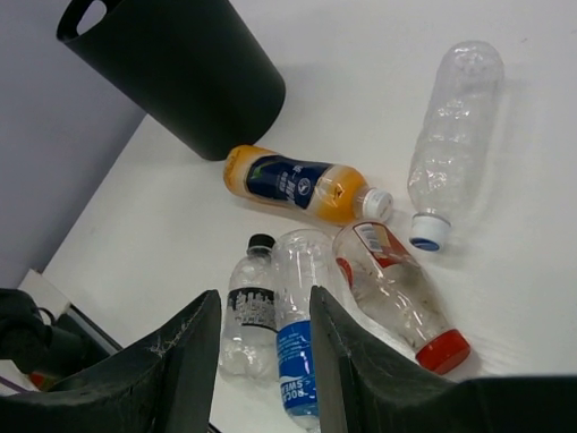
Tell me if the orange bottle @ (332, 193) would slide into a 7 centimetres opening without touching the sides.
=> Yes
